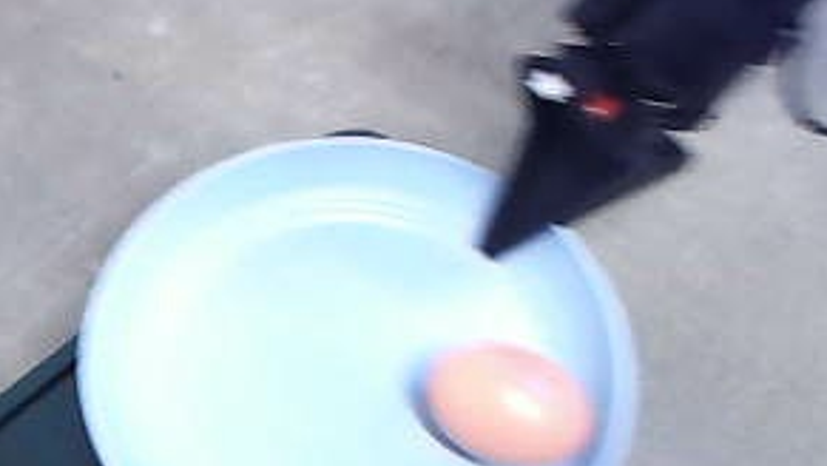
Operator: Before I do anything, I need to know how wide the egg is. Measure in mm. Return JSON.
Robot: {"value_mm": 65}
